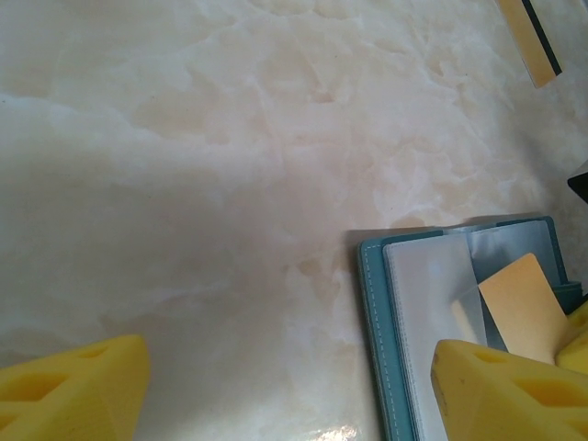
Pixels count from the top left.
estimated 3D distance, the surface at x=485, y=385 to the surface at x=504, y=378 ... 0.4 cm
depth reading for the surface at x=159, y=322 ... 11.4 cm
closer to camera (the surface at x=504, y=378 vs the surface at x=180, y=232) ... the surface at x=504, y=378
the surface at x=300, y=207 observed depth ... 14.6 cm
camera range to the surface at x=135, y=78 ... 12.4 cm
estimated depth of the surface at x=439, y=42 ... 21.1 cm
